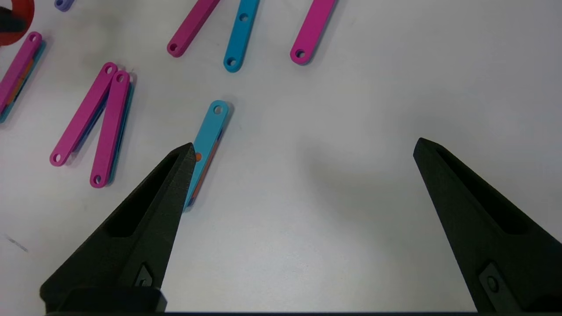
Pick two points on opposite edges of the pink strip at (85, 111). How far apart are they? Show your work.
Actual size ≈ 12.9 cm
Opposite edges: (54, 165), (114, 63)
Size in the image = √((114 - 54)² + (165 - 63)²) = 118 px
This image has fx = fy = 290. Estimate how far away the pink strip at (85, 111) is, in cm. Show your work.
Depth = focal length · actual size / size in the image = 290 · 12.9 / 118 = 31.7 cm
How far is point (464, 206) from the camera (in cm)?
8.8
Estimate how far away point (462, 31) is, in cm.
25.7
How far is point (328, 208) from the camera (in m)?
0.253
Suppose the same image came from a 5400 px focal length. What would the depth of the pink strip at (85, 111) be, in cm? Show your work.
Depth = focal length · actual size / size in the image = 5400 · 12.9 / 118 = 590.3 cm
